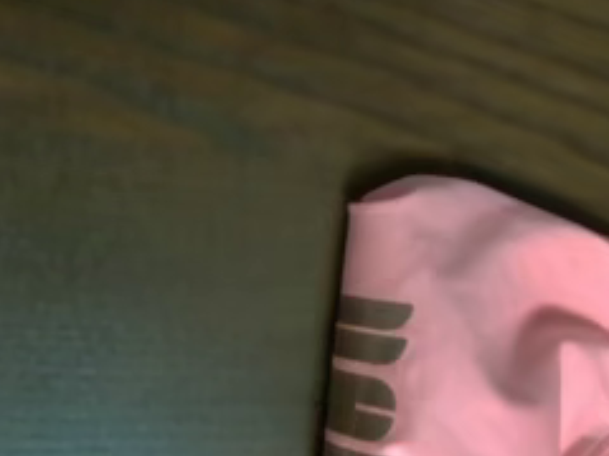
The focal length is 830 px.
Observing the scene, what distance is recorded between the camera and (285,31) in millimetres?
253

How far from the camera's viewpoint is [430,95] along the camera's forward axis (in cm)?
26.9

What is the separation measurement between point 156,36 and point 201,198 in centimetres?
4.6

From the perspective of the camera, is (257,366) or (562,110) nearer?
(257,366)

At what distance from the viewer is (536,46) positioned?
0.918ft

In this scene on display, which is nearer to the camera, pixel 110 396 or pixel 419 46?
pixel 110 396

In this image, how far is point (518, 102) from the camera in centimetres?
27.9

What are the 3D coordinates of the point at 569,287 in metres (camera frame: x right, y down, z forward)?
(0.090, 0.020, 0.270)

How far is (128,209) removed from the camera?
0.794ft

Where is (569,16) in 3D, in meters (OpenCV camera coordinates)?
(0.093, -0.074, 0.284)

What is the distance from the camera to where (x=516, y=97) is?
0.279 metres

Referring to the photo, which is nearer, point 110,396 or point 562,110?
point 110,396

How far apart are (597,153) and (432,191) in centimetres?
7.4

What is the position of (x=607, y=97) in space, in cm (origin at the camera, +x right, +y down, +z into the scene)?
(11.0, -4.8, 29.1)

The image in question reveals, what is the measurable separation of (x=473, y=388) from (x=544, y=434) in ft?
0.106

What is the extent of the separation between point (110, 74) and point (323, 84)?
0.061 meters

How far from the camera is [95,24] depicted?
237mm

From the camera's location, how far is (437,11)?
26.8cm

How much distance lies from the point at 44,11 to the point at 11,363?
0.094 meters

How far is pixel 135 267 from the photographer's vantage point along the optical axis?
24.3cm

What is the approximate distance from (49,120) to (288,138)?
0.214ft
